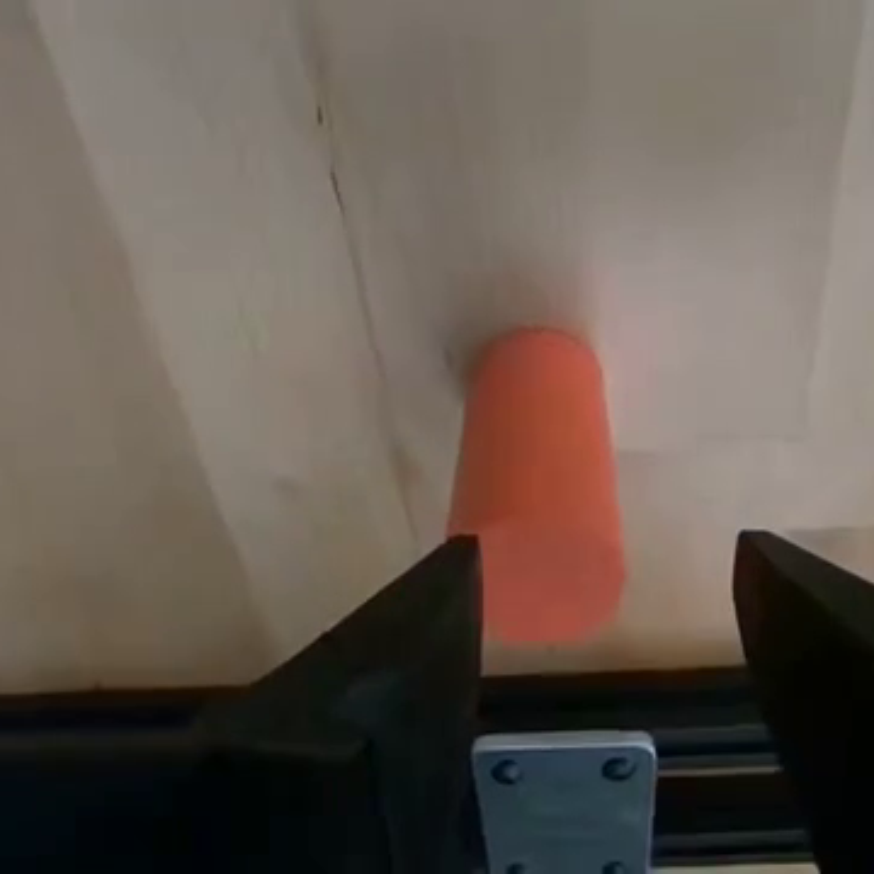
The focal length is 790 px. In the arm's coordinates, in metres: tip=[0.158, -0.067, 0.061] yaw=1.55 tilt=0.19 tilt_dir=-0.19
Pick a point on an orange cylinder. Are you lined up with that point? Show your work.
Orange cylinder: pixel (532, 501)
Where the gripper would land: (602, 508)
Offset right in the picture ≈ -0.010 m
Offset up in the picture ≈ 0.003 m
Picture right, in the arm's axes = (cos(yaw), sin(yaw)) = (cos(1.55), sin(1.55)) = (0.021, 1.000)
Picture up, in the arm's axes = (-sin(yaw), cos(yaw)) = (-1.000, 0.021)
Move = offset right * picture right + offset up * picture up = -0.010 * (0.021, 1.000) + 0.003 * (-1.000, 0.021) = (-0.003, -0.010) m
Goal = tip + move = (0.158, -0.067) + (-0.003, -0.010) = (0.155, -0.077) m
Length of the move = sqrt((-0.003)^2 + (-0.010)^2) = 0.010 m
Lined up (within 0.02 m)? 0.010 < 0.02, so yes
